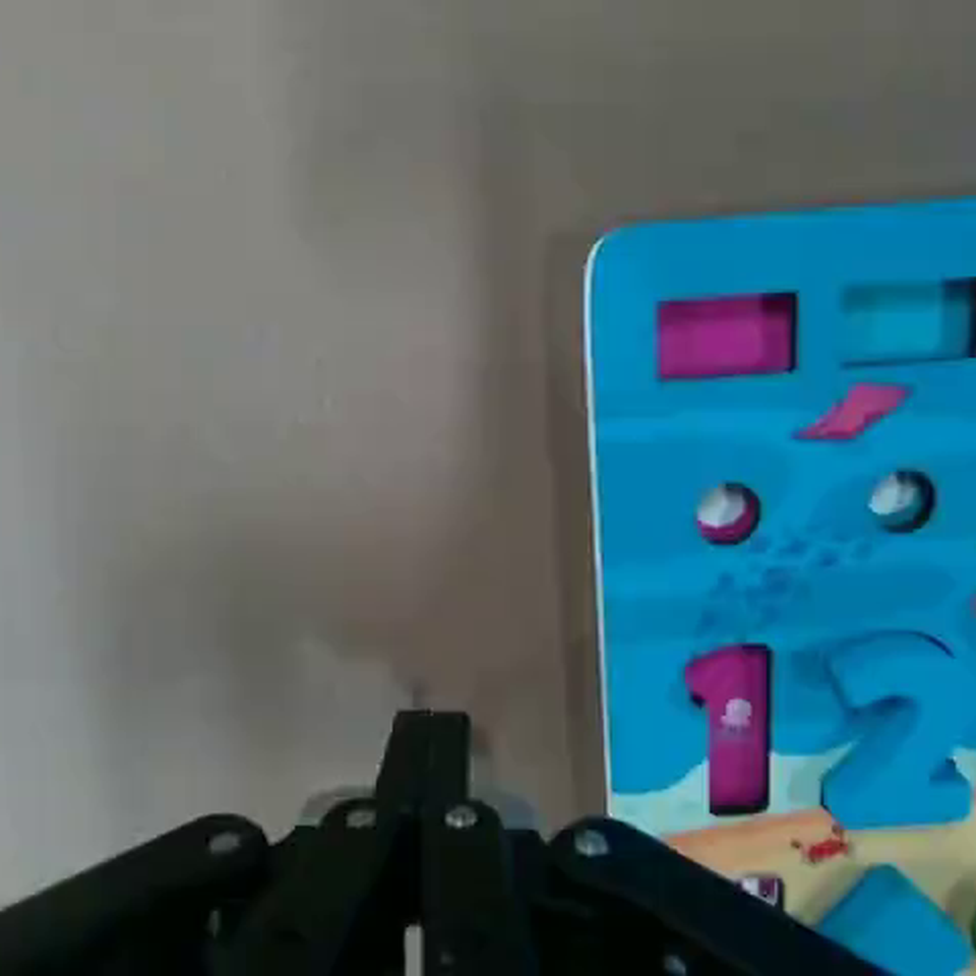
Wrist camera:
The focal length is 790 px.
[request] To pick up the small pink rectangular block, how wide is it across? [centimetres]
[reply] 1.3 cm
